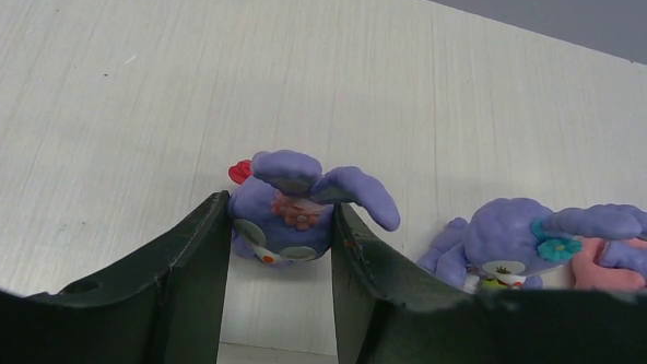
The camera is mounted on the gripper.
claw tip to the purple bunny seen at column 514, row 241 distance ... 8 cm.
